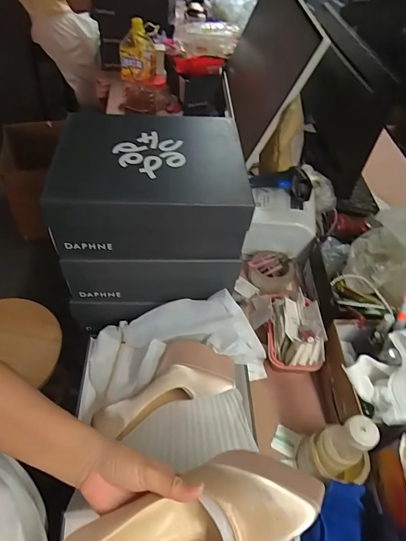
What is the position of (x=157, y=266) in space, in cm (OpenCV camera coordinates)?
(-7.6, -0.6, 59.8)

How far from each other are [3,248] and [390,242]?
2093 mm

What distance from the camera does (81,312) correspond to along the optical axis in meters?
0.667

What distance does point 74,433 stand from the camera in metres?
0.370

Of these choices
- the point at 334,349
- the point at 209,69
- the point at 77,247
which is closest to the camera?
the point at 77,247

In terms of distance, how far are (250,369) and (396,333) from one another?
26.1cm

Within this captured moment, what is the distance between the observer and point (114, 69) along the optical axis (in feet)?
4.232

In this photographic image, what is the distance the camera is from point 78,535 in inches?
13.02

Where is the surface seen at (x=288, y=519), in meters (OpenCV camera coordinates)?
(0.075, 0.220, 0.325)

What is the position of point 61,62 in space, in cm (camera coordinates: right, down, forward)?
(-64.5, -94.7, 163.5)

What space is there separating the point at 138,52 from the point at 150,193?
2.277 ft

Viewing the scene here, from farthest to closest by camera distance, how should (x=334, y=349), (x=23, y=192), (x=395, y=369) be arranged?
(x=23, y=192)
(x=334, y=349)
(x=395, y=369)

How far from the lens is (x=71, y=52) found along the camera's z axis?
1568 millimetres

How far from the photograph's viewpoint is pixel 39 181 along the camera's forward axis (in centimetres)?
145.1

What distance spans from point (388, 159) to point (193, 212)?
29.09 inches

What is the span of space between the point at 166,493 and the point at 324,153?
3.334 feet

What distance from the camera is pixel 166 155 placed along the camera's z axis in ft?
1.854

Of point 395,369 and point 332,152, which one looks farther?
point 332,152

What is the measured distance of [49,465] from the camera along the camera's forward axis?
36.8 cm

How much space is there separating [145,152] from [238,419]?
1.534 feet

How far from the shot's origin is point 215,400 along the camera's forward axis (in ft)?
2.116

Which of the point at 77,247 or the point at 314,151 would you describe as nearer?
the point at 77,247

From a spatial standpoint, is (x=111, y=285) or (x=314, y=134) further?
(x=314, y=134)
